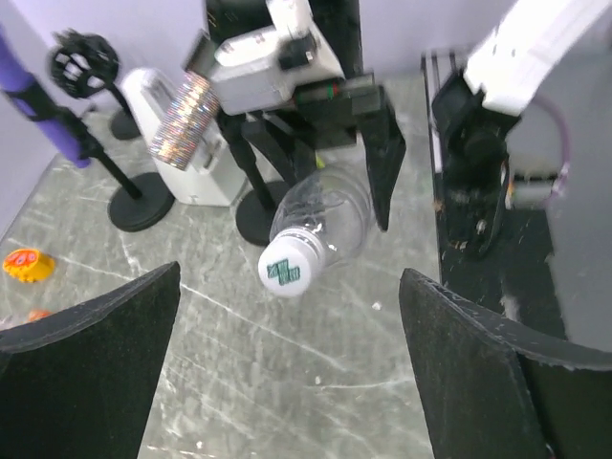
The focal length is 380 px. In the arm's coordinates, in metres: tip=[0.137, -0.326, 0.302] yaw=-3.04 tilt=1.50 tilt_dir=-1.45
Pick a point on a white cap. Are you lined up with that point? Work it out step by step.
White cap: pixel (292, 260)
Spot straight below the gripper: (365, 409)
Error right in the image ≈ -0.008 m
Error up in the image ≈ 0.025 m
Image right, in the arm's axes = (cos(yaw), sin(yaw)) = (cos(-3.04), sin(-3.04)) = (-0.995, -0.101)
Image up, in the arm's axes = (-sin(yaw), cos(yaw)) = (0.101, -0.995)
Move = error right · image right + error up · image up = -0.008 · (-0.995, -0.101) + 0.025 · (0.101, -0.995) = (0.010, -0.024) m
Goal = tip + move = (0.137, -0.326) + (0.010, -0.024) = (0.147, -0.350) m
Length of the move = √(0.010² + (-0.024)²) = 0.026 m
Lined up (within 0.02 m)? 0.026 ≥ 0.02, so no
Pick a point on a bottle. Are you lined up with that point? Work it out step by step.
Bottle: pixel (323, 219)
Spot straight below the gripper: (365, 409)
Error right in the image ≈ 0.007 m (as if seen from straight overhead; perspective puts the point's pixel left of the landing spot)
Error up in the image ≈ 0.057 m
Image right, in the arm's axes = (cos(yaw), sin(yaw)) = (cos(-3.04), sin(-3.04)) = (-0.995, -0.101)
Image up, in the arm's axes = (-sin(yaw), cos(yaw)) = (0.101, -0.995)
Move = error right · image right + error up · image up = 0.007 · (-0.995, -0.101) + 0.057 · (0.101, -0.995) = (-0.001, -0.057) m
Goal = tip + move = (0.137, -0.326) + (-0.001, -0.057) = (0.136, -0.383) m
Length of the move = √((-0.001)² + (-0.057)²) = 0.057 m
Lined up (within 0.02 m)? 0.057 ≥ 0.02, so no
